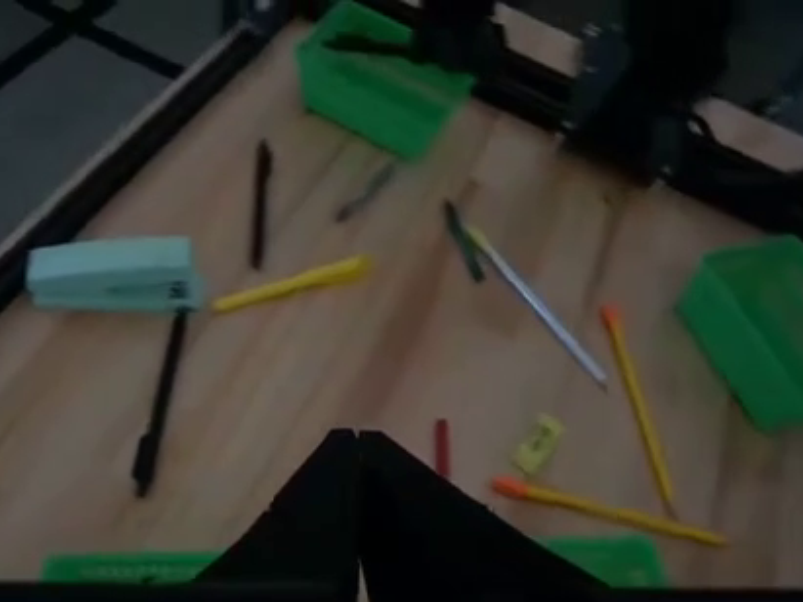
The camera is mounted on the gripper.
Teleop check — nudging the hand 10 cm forward, would it still be short of the teal stapler at (x=129, y=274)? True or false?
Answer: True
what's the side-to-side gap from the fingers to the teal stapler at (x=129, y=274)
Answer: The side-to-side move that centers the gripper on the teal stapler at (x=129, y=274) is 13.5 cm left.
Advance the TCP 14 cm along its approach direction: would it remain short of the yellow eraser at (x=536, y=448)? True or false?
Answer: True
Is the yellow eraser at (x=536, y=448) to your left, gripper-wise? True or false?
Answer: False
